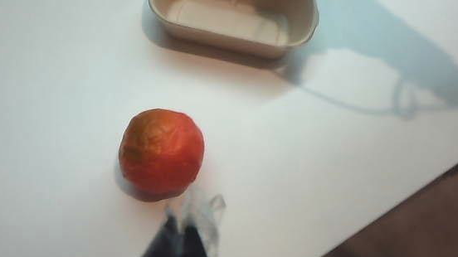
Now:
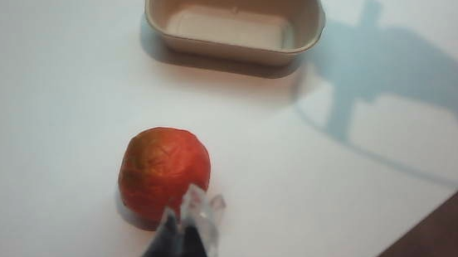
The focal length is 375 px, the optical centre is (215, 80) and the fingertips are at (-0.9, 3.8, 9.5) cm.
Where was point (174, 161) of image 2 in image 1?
[172, 140]
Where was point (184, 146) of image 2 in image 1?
[181, 127]
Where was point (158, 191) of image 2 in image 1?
[156, 167]
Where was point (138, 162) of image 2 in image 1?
[138, 139]
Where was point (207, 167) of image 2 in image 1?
[201, 147]
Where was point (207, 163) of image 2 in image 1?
[202, 144]
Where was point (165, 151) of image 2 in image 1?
[164, 131]
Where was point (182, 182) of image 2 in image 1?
[178, 160]
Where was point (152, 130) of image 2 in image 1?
[152, 111]
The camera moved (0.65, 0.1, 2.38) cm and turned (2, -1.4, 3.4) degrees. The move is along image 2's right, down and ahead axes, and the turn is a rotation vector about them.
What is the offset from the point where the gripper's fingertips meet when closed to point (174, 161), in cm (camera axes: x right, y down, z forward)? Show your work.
Match in image 1: (172, 140)
Lens distortion: small
With the camera's turn undone = (172, 140) rotated by (-2, 1.4, -3.4) degrees = (185, 156)
Disparity in x = 185 - 174 = 11 px
Pixels from centre = 185 - 215 = -30 px
Depth = (focal length × move right - pixels from centre × move ahead) / disparity = (375 × 0.65 - (-30) × 2.38) / 11 = (243.75 - (-71.4)) / 11 = 315.15 / 11 = 28.6 cm
Right of the camera = (x - centre x) × depth / focal length = (174 - 215) × 28.6 / 375 = -3.1 cm
Down from the camera = (y - centre y) × depth / focal length = (161 - 80) × 28.6 / 375 = 6.2 cm
Offset = (right, down, depth) - fingertips = (-3.1, 6.2, 28.6) - (-0.9, 3.8, 9.5) = (-2.2, 2.4, 19.1) cm
Between the fingers? no
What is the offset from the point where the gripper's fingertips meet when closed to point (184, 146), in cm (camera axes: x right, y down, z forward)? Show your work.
Match in image 1: (181, 127)
Lens distortion: small
With the camera's turn undone = (181, 127) rotated by (-2, 1.4, -3.4) degrees = (193, 142)
Disparity in x = 193 - 184 = 9 px, too small to triangulate
Estimated depth ≈ 29.0 cm
Right of the camera = (x - centre x) × depth / focal length = (184 - 215) × 29.0 / 375 = -2.4 cm
Down from the camera = (y - centre y) × depth / focal length = (146 - 80) × 29.0 / 375 = 5.1 cm
Offset = (right, down, depth) - fingertips = (-2.4, 5.1, 29.0) - (-0.9, 3.8, 9.5) = (-1.5, 1.3, 19.5) cm
Between the fingers? no
